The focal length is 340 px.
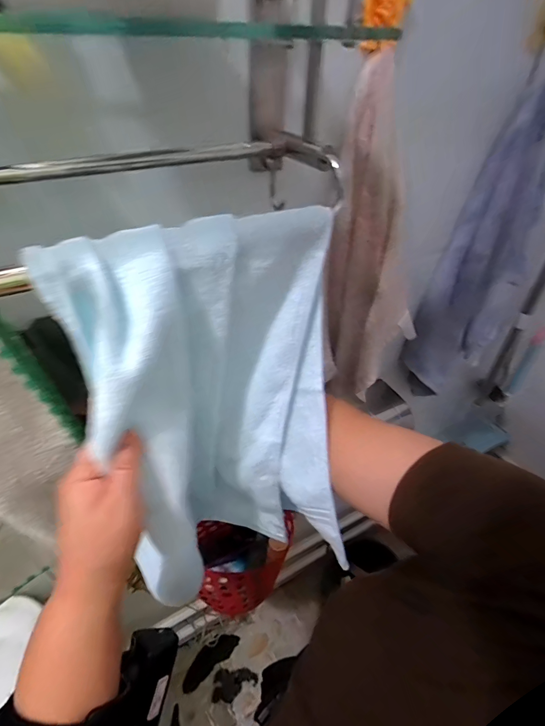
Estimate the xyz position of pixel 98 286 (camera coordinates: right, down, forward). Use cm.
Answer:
(-10.1, -4.5, 20.4)

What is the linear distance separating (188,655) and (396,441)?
1.24 metres

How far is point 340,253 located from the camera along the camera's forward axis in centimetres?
43.2

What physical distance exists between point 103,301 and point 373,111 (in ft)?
1.10

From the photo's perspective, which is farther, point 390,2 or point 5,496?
point 390,2

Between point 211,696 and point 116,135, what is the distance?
141.6cm

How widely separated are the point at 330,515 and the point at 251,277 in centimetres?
22.9

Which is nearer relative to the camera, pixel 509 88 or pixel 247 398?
pixel 247 398

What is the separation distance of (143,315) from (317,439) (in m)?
0.18

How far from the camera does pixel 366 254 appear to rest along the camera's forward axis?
42.1cm

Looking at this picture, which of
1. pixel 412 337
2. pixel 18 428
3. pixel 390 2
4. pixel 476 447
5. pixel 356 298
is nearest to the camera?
pixel 18 428

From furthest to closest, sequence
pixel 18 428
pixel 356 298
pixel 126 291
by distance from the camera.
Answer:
pixel 356 298
pixel 18 428
pixel 126 291

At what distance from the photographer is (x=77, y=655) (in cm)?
20.1

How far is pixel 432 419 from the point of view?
1122mm

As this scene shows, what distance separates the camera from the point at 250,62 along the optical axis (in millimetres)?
304

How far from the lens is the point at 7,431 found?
0.25 m

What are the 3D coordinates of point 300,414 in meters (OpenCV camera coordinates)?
(0.027, 0.050, 0.322)

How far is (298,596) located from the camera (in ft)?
3.84

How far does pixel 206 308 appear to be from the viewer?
0.25 m

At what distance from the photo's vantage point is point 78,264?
0.20m

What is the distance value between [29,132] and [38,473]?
268 mm

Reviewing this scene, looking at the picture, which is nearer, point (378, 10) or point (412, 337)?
point (378, 10)

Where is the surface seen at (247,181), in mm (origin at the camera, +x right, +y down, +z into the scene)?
(-25, -183, 354)
